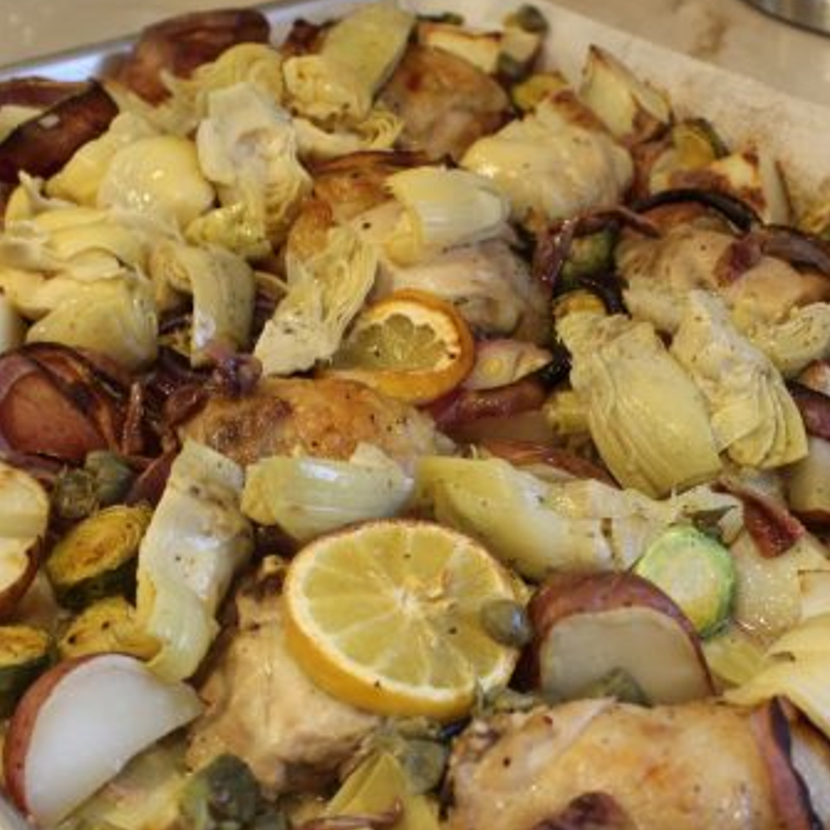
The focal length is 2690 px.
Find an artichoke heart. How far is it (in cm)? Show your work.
Pixel: (556, 514)
Edge pixels: (417, 499), (737, 531)
Apparent size = √((737 − 417)² + (531 − 499)²) = 322 px
Real size ≈ 7.9 cm
Distance = focal length × real size / apparent size = 2690 × 7.9 / 322 = 66.0 cm
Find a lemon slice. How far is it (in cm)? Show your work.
Pixel: (400, 618)
Edge pixels: (286, 590), (516, 650)
Apparent size = √((516 − 286)² + (650 − 590)²) = 238 px
Real size ≈ 5.6 cm
Distance = focal length × real size / apparent size = 2690 × 5.6 / 238 = 63.3 cm
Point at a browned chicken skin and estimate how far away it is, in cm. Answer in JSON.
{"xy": [625, 821], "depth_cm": 57.9}
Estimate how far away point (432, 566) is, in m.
0.643
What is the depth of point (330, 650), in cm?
62.0
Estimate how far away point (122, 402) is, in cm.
73.2
